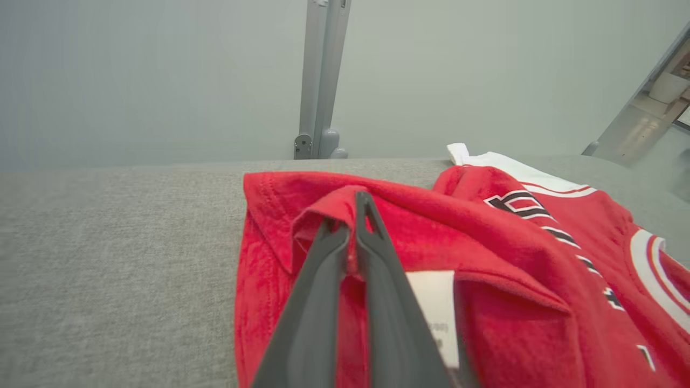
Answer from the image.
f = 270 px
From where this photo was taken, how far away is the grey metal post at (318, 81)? ~19.1 inches.
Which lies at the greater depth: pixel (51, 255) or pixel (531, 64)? Pixel (531, 64).
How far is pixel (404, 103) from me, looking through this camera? ~22.5 inches.
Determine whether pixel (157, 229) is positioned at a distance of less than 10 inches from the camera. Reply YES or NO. YES.
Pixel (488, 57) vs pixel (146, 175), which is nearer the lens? Pixel (146, 175).
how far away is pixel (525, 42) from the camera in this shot ~21.5 inches.
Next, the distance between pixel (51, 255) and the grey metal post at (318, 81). ~17.6 inches.
